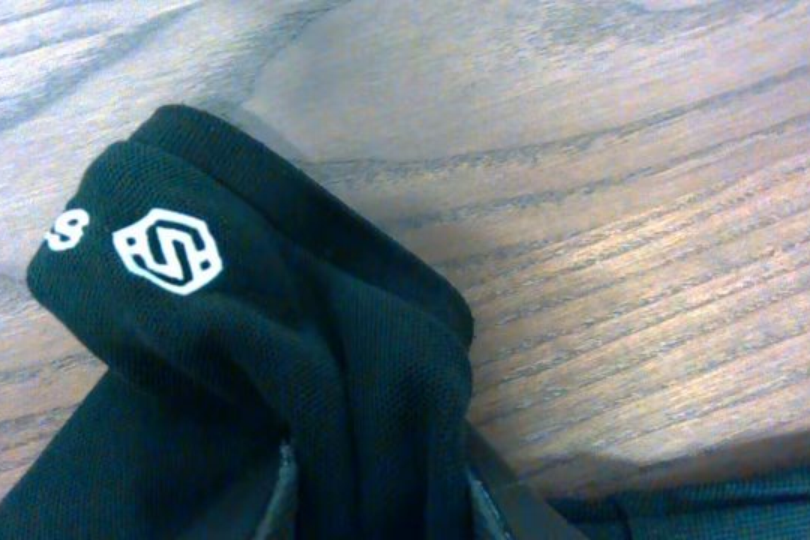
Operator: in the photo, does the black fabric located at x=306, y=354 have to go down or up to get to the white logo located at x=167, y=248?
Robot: Up.
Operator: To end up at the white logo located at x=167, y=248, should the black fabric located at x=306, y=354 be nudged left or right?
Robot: Left.
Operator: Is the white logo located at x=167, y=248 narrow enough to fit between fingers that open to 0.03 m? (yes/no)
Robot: Yes.
